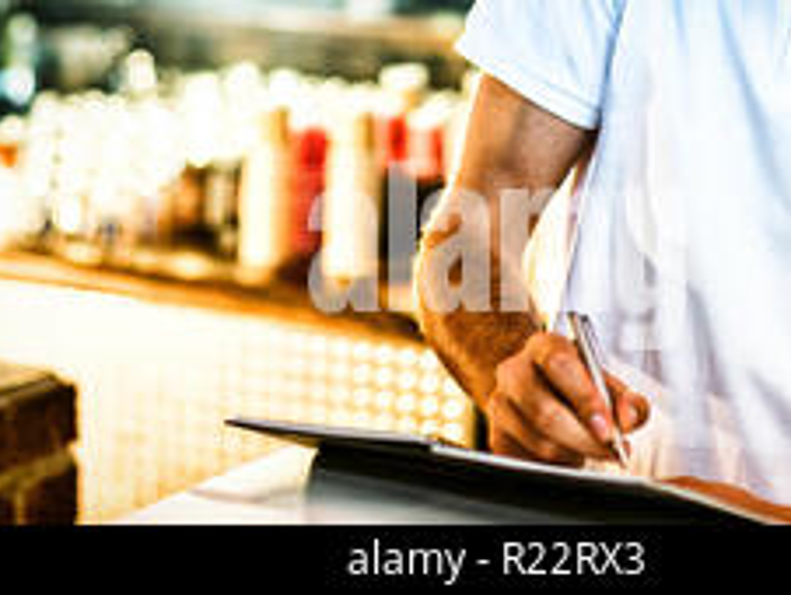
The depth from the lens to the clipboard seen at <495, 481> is 99.2 cm.
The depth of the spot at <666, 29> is 139.0 cm.
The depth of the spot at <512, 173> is 141.0 cm.
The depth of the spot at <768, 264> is 137.1 cm.
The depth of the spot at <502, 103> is 140.3 cm.
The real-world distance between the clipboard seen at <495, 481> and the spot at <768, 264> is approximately 46.0 cm.
